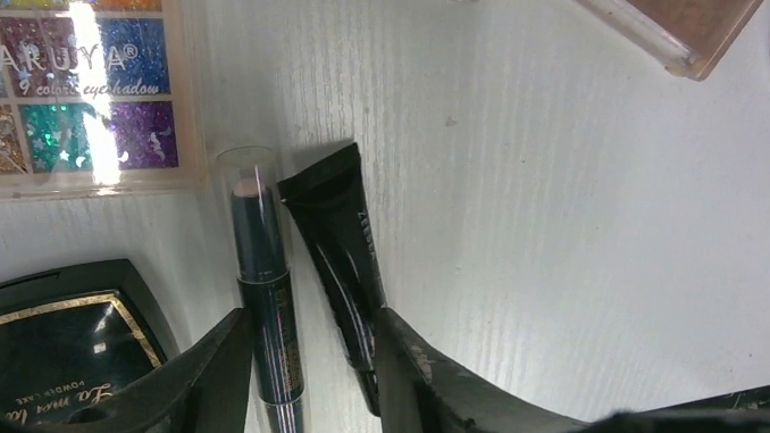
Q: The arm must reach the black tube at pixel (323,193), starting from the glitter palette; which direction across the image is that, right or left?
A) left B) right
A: B)
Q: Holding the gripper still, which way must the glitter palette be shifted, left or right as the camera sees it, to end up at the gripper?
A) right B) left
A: A)
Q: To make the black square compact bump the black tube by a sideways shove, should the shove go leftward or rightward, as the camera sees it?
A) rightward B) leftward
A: A)
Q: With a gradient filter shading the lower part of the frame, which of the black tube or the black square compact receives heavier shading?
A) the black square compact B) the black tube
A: A)
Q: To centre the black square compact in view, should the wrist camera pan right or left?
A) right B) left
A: B)
